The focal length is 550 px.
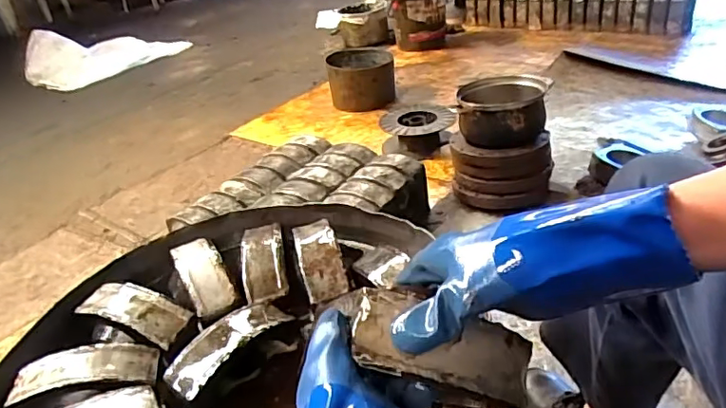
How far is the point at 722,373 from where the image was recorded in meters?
0.503

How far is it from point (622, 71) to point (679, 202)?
1878 mm

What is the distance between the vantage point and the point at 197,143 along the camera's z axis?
2.108m

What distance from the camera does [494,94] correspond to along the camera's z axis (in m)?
1.363

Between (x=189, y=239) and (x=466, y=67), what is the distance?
1655 mm

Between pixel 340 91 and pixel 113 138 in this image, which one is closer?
pixel 340 91

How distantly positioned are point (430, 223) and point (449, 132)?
0.460m

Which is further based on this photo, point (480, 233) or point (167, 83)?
point (167, 83)

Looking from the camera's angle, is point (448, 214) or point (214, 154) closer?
point (448, 214)

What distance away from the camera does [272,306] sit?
0.716 meters

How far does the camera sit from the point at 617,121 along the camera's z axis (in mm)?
1775

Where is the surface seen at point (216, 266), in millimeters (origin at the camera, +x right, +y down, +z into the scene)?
(-204, 87, 759)

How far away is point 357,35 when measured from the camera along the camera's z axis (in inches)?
101.25

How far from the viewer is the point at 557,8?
8.269ft

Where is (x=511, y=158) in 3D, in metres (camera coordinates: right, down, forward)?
(0.363, -0.110, 1.332)

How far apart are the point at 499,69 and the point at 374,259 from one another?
1.674 m

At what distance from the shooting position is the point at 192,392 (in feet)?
1.976

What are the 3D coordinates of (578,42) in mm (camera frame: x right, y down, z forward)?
(953, -717, 2414)

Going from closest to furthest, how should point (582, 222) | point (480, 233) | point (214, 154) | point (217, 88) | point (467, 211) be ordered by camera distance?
point (582, 222) → point (480, 233) → point (467, 211) → point (214, 154) → point (217, 88)

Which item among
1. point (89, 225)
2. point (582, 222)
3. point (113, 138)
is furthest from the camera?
point (113, 138)

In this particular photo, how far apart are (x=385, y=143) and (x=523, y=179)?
56.0 cm

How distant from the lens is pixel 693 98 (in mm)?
1826

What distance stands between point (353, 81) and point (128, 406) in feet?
5.258
